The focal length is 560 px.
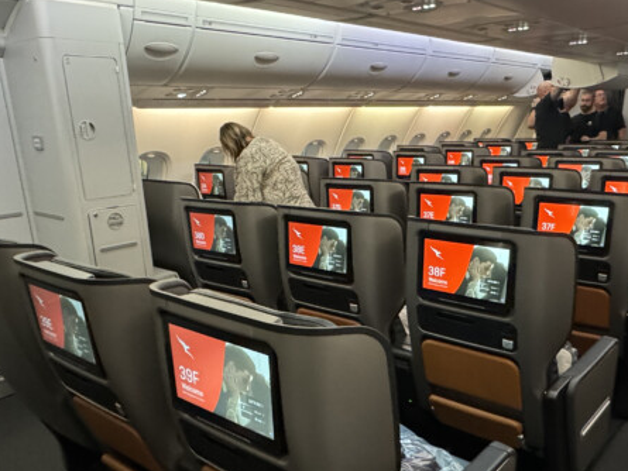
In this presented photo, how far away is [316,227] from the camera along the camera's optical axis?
299cm

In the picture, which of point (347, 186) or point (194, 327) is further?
point (347, 186)

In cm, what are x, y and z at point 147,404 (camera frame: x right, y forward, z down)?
(-55, 187, 58)

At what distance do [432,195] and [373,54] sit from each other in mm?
4707

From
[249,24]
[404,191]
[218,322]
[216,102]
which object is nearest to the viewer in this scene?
[218,322]

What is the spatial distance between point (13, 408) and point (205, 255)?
5.95 ft

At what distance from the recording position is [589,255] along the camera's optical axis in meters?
3.03

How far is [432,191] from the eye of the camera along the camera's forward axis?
3.93m

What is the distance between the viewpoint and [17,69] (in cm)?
452

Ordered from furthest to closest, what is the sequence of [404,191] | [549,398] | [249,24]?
[249,24] → [404,191] → [549,398]

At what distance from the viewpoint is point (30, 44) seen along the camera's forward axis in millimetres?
4366

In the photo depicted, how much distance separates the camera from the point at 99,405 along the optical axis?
2151 mm

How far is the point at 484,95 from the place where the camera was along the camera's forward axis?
1283 centimetres

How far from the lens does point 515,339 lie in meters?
2.20

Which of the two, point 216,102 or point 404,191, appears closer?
point 404,191

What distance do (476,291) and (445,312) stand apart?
0.70 feet

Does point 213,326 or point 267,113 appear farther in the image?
point 267,113

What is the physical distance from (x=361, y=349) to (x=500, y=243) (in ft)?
3.79

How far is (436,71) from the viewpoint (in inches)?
383

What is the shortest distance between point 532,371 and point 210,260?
2.48 m

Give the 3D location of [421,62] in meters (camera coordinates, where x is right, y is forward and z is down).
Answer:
(1.70, 9.14, -2.61)

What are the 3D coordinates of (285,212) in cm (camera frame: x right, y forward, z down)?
(-14, 315, -10)

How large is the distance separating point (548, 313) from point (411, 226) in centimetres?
68
